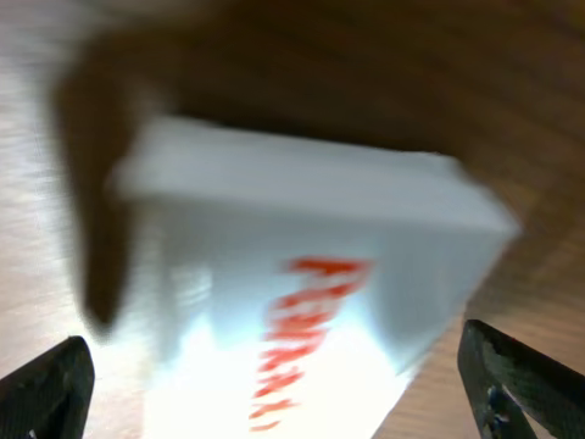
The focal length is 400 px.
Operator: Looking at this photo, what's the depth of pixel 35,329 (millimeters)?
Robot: 93 mm.
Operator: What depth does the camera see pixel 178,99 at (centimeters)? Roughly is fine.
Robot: 6 cm.
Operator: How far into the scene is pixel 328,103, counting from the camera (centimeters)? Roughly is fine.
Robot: 6 cm.
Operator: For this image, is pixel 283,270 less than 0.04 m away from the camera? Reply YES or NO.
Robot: NO.
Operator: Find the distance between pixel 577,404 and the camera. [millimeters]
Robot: 67 mm.
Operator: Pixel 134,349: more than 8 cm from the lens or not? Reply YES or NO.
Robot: YES.
